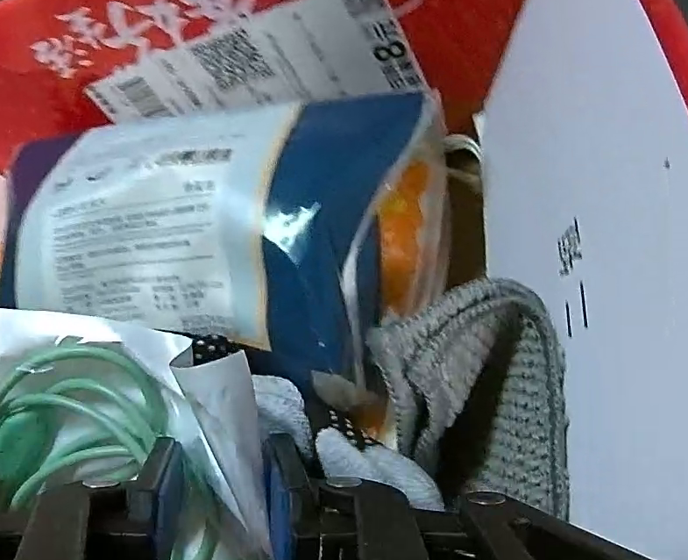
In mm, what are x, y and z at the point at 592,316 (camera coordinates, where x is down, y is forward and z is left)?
(7, 137, -55)

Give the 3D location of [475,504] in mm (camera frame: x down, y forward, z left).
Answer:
(34, 96, -21)

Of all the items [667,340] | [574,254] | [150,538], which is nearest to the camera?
[150,538]

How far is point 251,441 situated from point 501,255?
0.365ft

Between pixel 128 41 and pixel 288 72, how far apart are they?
6.1 centimetres

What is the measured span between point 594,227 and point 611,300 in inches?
0.80

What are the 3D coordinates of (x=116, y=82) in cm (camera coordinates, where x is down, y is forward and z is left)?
(-7.9, 24.3, 8.8)

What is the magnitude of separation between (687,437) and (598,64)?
3.63 inches

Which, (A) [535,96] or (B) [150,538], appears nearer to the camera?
(B) [150,538]

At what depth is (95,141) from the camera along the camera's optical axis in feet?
0.716

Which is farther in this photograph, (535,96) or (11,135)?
(11,135)

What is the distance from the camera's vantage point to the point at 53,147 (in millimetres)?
235

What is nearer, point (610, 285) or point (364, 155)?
point (610, 285)

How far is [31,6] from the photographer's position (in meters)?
0.213

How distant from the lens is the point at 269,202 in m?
0.169

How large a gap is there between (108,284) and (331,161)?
7.2cm

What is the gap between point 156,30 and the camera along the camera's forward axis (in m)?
0.222

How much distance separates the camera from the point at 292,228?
0.166 m

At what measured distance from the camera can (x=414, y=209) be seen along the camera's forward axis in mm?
194

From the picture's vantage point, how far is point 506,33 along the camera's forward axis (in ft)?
0.692

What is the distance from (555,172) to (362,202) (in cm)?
5.3

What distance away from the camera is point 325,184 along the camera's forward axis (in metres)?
0.173

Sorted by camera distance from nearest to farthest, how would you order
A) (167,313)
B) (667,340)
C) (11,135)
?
1. (667,340)
2. (167,313)
3. (11,135)
